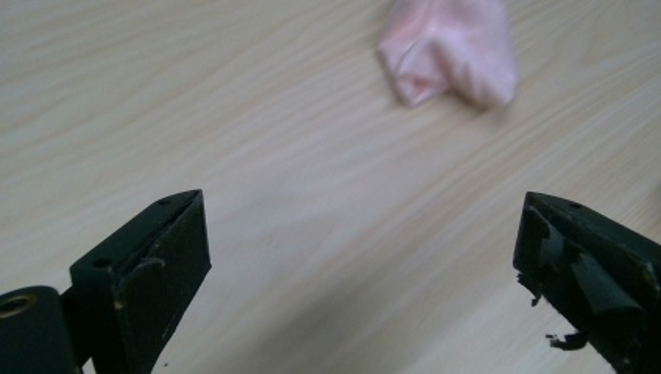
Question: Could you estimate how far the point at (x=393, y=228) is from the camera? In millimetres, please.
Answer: about 164 mm

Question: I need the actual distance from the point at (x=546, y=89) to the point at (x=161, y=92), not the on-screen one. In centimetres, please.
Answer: about 23.2 cm

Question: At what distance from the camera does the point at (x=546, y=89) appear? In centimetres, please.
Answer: about 21.0 cm

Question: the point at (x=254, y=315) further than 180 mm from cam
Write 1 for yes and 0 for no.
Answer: 0

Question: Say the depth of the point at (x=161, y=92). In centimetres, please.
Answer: about 19.1 cm

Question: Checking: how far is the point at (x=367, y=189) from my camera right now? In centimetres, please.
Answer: about 17.2 cm

